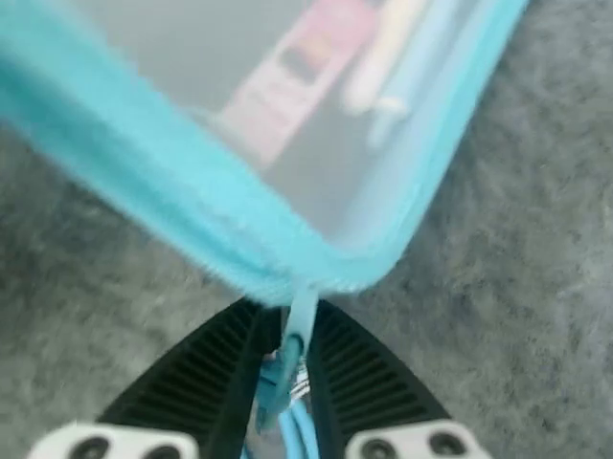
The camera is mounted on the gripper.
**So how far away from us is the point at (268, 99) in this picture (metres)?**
0.157 m.

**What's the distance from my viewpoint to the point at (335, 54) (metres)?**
About 0.160 m from the camera.

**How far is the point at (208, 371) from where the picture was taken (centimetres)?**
The point at (208, 371) sits about 9.3 cm away.

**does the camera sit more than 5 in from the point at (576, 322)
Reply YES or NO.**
YES.

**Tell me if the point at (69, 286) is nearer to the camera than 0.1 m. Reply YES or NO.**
NO.

